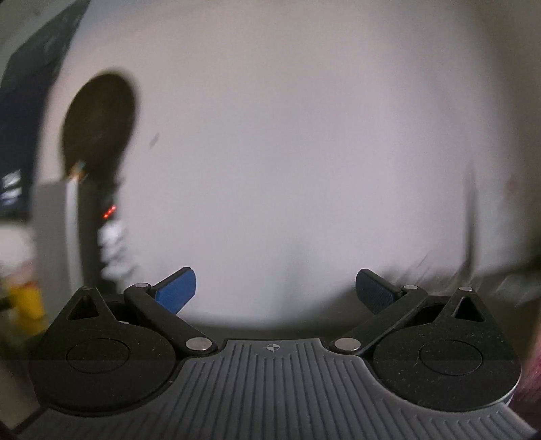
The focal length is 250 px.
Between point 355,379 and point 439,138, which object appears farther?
point 439,138

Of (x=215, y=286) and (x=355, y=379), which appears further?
(x=215, y=286)

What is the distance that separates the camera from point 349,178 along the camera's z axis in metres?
0.57

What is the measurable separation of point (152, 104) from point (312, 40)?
1.577ft

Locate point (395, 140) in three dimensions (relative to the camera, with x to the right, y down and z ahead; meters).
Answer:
(0.296, -0.187, 0.560)

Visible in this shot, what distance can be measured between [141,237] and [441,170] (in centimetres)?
82.0

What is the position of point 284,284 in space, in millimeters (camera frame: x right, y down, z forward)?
(18, 164, 593)

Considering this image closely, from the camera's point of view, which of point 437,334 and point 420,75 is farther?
point 420,75

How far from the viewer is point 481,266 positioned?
53.1cm

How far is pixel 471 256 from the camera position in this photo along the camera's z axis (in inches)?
21.61

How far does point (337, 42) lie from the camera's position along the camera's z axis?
1.823ft

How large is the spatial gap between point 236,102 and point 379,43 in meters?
0.44

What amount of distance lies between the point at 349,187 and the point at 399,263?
0.761 ft

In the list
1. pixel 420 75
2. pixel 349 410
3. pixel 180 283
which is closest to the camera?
pixel 349 410

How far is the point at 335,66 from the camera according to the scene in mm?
561

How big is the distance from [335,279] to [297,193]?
0.22 m

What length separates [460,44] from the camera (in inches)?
20.26

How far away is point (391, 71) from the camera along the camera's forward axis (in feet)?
1.80

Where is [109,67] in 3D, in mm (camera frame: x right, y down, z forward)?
(-583, -517, 619)

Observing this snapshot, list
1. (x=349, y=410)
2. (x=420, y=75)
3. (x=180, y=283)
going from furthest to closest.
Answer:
(x=420, y=75), (x=180, y=283), (x=349, y=410)

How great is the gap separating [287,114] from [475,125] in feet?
1.83

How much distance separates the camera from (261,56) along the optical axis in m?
0.58

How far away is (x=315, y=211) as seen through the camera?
1.913 feet
